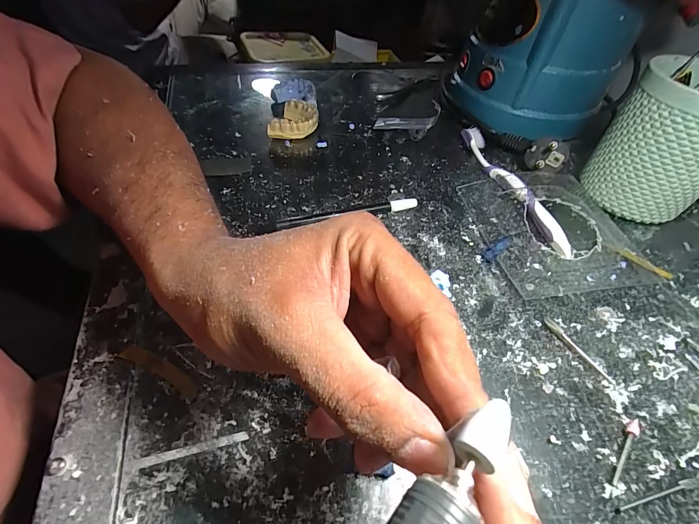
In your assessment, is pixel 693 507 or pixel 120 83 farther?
pixel 120 83

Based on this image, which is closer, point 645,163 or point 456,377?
point 456,377

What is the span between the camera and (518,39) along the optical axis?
0.336 meters

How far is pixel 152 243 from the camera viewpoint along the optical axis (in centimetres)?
15.8

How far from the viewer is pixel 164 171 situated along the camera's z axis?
0.188 metres

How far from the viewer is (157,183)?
18.0 centimetres

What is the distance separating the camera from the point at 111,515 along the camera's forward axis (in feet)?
0.497

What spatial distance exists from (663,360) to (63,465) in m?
0.342

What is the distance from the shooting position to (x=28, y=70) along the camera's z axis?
0.661ft

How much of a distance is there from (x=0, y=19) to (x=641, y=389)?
0.440 m

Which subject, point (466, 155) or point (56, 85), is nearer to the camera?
point (56, 85)

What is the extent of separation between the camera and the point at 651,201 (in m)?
0.289

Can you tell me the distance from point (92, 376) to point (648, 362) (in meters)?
0.335

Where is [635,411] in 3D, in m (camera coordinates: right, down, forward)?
(0.166, 0.087, 0.198)

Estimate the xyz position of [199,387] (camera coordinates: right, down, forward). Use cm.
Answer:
(-8.3, 6.9, 18.8)

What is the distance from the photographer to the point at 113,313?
0.700ft

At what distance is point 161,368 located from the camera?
0.630ft

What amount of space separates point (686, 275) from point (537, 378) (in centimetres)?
17.7

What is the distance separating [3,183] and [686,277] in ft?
1.548

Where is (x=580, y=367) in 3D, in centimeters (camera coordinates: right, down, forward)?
(14.5, 6.6, 21.4)

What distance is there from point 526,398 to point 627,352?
0.084 meters

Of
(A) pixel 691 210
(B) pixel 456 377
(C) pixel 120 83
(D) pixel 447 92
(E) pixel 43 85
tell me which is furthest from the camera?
(D) pixel 447 92

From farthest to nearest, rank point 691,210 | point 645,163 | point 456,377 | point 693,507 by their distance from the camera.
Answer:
point 691,210 > point 645,163 > point 693,507 > point 456,377
